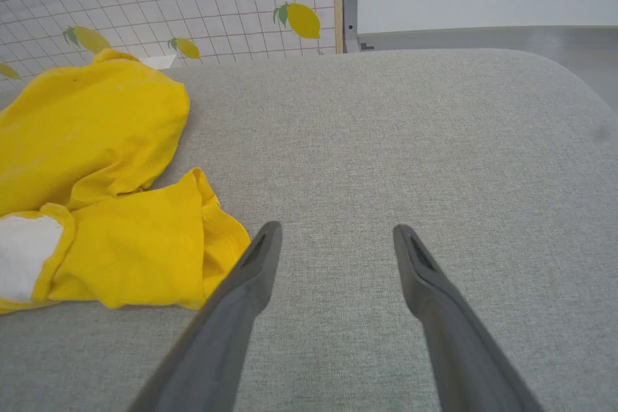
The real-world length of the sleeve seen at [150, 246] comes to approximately 0.117m.
